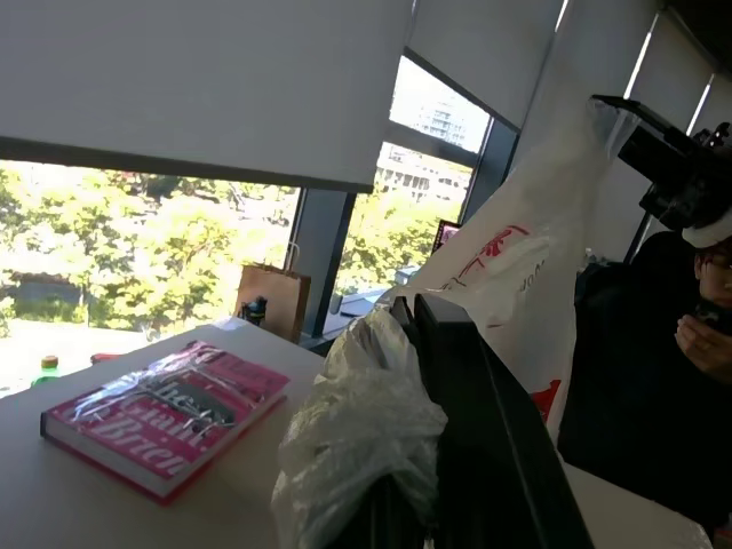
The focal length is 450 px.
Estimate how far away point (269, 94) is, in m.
0.848
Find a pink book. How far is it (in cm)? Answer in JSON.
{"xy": [156, 423], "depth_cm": 45.8}
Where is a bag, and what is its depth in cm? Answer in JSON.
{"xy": [509, 265], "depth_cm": 13.9}
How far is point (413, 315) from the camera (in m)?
0.089
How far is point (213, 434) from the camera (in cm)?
46.9
